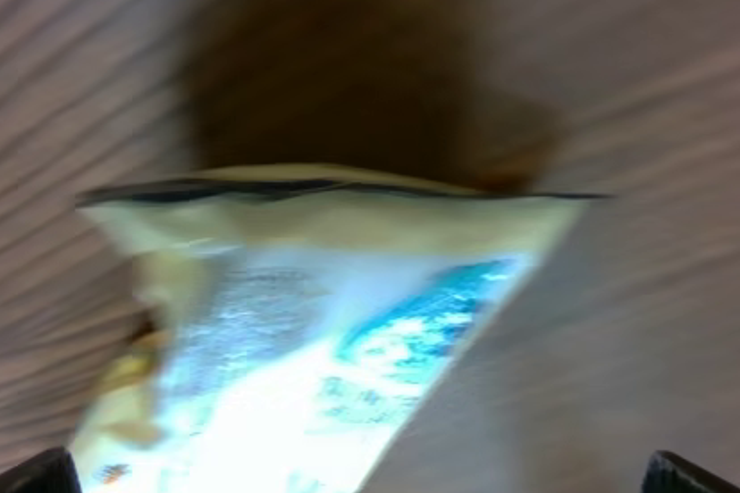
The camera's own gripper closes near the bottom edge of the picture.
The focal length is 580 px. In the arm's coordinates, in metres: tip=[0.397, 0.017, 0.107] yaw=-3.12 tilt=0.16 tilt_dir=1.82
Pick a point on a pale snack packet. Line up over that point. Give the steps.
Pale snack packet: at (331, 274)
Where the gripper would land: (348, 267)
Gap right in the picture ≈ -0.004 m
Gap up in the picture ≈ -0.002 m
Picture right, in the arm's axes = (cos(yaw), sin(yaw)) = (cos(-3.12), sin(-3.12)) = (-1.000, -0.022)
Picture up, in the arm's axes = (-sin(yaw), cos(yaw)) = (0.022, -1.000)
Move = gap right × picture right + gap up × picture up = -0.004 × (-1.000, -0.022) + (-0.002) × (0.022, -1.000) = (0.004, 0.002) m
New position = tip + move = (0.397, 0.017) + (0.004, 0.002) = (0.401, 0.019) m
Distance to move = √(0.004² + 0.002²) = 0.004 m
Lined up before the move (within 0.02 m)? 0.004 < 0.02, so yes
